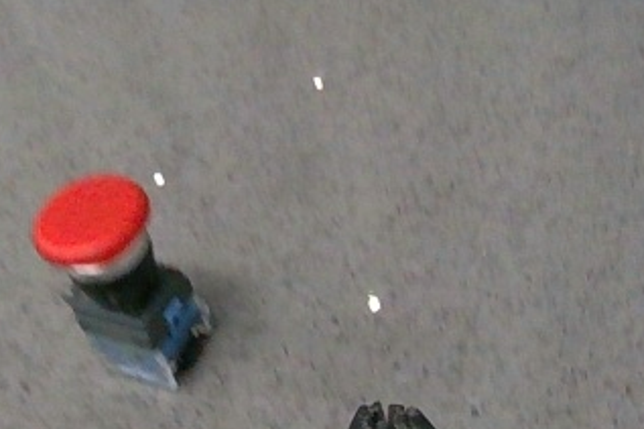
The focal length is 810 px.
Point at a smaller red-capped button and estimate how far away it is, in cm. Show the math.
Position in the image: (92, 220)
Edge pixels: (35, 220), (147, 220)
Span in pixels = 147 - 35 = 112 px
Physical span ~ 3.5 cm
Depth = focal length * physical span / span in pixels = 810 * 3.5 / 112 = 25.3 cm
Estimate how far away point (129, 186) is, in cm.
25.7
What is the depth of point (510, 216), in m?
0.333
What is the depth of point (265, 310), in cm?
32.2
